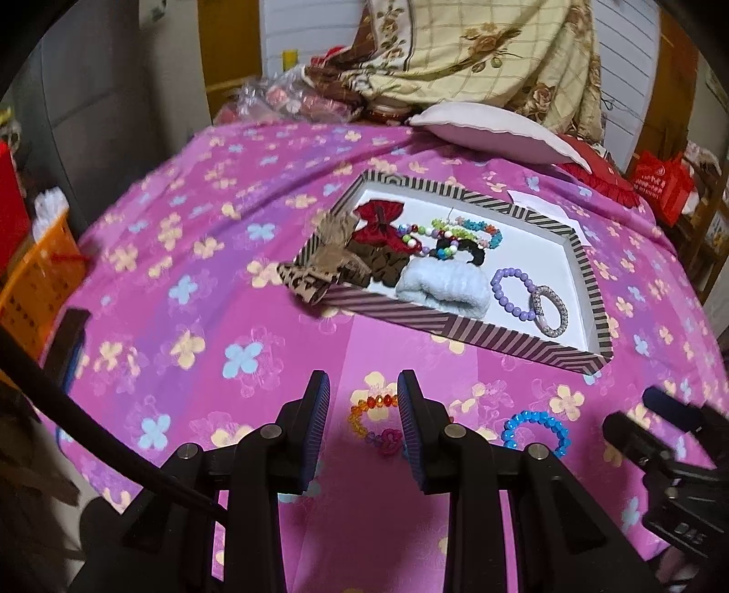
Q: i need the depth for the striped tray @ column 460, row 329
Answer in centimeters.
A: roughly 22.7 cm
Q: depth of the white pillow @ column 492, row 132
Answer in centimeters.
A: roughly 43.0 cm
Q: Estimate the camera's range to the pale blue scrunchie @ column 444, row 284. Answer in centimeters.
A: roughly 23.3 cm
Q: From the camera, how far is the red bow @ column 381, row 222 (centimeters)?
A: roughly 32.1 cm
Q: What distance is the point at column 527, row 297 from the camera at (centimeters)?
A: roughly 27.9 cm
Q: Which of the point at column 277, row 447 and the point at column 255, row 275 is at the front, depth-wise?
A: the point at column 277, row 447
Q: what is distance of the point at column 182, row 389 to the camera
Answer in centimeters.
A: roughly 20.4 cm
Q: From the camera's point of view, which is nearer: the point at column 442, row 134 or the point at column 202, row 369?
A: the point at column 202, row 369
